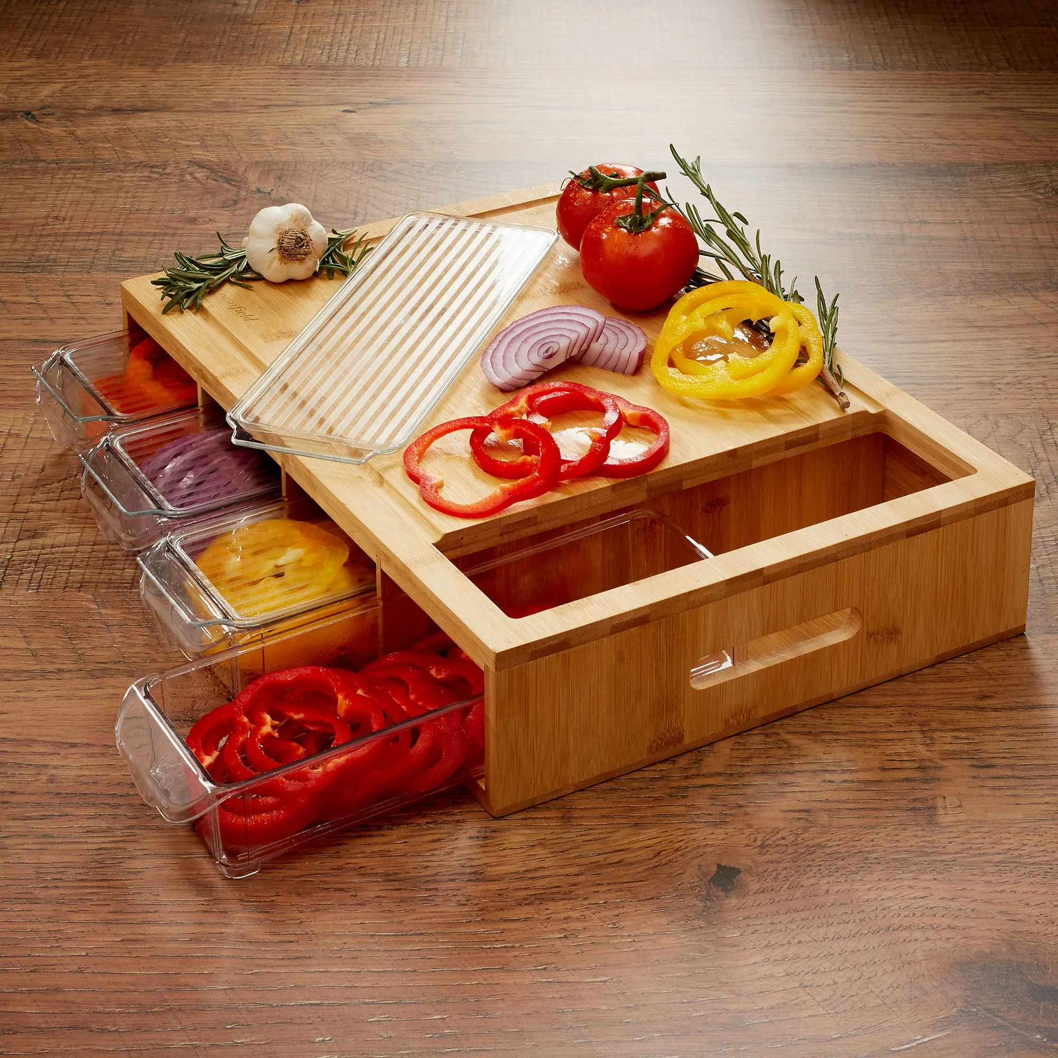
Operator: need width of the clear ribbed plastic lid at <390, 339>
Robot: 0.09 meters.
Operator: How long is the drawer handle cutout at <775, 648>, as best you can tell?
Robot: 0.11 meters.
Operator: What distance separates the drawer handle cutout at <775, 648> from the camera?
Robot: 1.53 meters.
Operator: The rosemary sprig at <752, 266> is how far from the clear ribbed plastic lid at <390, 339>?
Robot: 0.24 meters.
